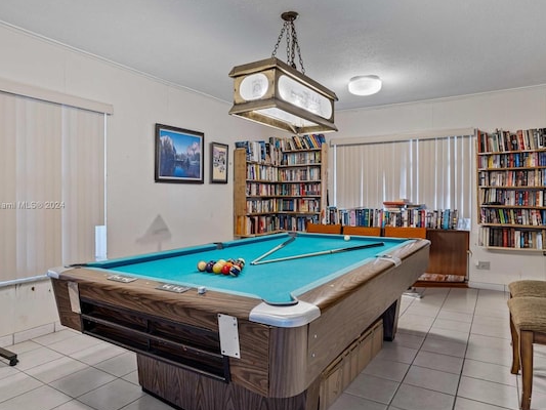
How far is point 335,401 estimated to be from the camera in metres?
2.10

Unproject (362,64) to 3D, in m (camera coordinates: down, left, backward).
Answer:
(-1.40, -0.88, -3.72)

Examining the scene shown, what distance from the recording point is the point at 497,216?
474 centimetres

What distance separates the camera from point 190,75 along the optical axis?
4.05 m

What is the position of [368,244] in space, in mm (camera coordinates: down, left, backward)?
(325, -780, -3081)

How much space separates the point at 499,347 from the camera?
2.93m

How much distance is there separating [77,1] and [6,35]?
800 millimetres

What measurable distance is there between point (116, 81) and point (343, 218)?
11.1ft

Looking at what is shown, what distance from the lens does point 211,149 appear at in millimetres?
4865

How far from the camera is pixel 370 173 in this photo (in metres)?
5.52

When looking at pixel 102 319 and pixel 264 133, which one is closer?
pixel 102 319

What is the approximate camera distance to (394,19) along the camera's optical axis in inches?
111

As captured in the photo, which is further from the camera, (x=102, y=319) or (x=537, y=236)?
(x=537, y=236)

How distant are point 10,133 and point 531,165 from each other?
17.5ft

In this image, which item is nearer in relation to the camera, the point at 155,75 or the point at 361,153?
the point at 155,75

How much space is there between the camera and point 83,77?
11.1 feet

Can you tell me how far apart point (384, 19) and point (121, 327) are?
2.72m

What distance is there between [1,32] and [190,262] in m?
2.38

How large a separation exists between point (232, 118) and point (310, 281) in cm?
395

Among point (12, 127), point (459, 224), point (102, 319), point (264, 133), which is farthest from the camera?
point (264, 133)

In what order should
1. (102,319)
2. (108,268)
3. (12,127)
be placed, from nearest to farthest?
(102,319) → (108,268) → (12,127)

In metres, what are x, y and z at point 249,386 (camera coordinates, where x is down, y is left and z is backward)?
(0.62, 0.08, -1.25)

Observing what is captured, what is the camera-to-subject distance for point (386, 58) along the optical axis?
141 inches
